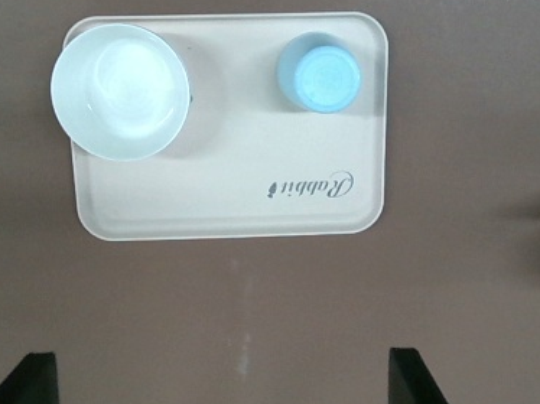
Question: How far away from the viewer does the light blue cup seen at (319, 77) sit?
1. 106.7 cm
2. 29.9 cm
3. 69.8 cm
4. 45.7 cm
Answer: 4

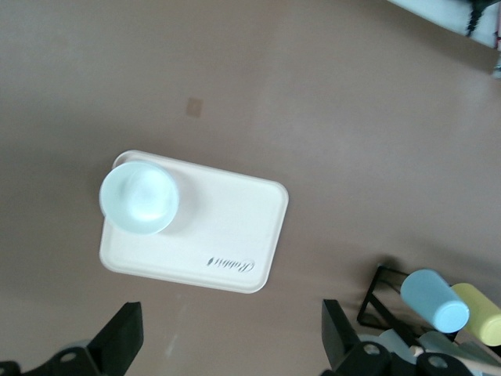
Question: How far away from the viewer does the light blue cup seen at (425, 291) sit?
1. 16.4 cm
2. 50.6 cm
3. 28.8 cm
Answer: 2

